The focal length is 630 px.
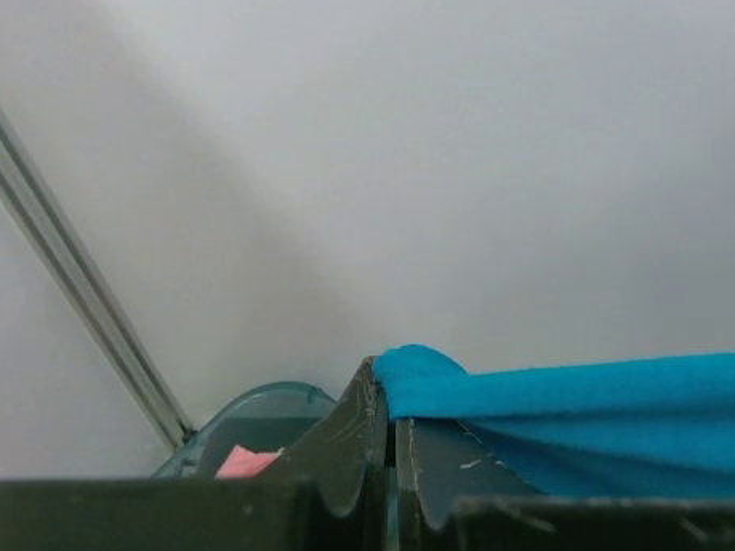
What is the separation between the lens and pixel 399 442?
3.70 inches

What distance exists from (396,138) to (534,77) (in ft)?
0.396

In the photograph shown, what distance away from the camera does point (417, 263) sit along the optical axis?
0.609 meters

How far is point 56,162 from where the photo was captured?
0.591m

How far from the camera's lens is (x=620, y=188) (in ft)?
1.732

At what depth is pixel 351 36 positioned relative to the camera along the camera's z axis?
0.480 metres

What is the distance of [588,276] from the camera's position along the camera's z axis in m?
0.591

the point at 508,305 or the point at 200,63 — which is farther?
the point at 508,305

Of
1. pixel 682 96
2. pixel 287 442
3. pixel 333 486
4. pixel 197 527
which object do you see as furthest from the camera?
pixel 287 442

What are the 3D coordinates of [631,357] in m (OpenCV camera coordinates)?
(0.280, 0.088, 0.650)

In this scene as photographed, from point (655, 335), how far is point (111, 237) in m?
0.562

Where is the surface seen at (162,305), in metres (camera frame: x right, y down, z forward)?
(-0.224, 0.033, 0.692)

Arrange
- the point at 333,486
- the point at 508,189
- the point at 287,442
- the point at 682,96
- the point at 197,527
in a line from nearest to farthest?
the point at 197,527, the point at 333,486, the point at 682,96, the point at 508,189, the point at 287,442

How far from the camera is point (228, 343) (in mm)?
720

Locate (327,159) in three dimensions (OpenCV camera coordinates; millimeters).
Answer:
(-35, -101, 550)

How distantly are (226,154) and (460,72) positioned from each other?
0.216 m

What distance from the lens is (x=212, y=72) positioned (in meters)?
0.514

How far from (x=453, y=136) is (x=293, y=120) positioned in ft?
0.442

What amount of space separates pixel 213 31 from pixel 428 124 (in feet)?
0.600

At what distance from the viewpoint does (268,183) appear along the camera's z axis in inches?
22.59

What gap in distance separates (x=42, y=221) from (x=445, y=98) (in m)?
0.398

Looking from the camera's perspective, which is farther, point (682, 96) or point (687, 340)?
point (687, 340)

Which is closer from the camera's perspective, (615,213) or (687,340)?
(615,213)
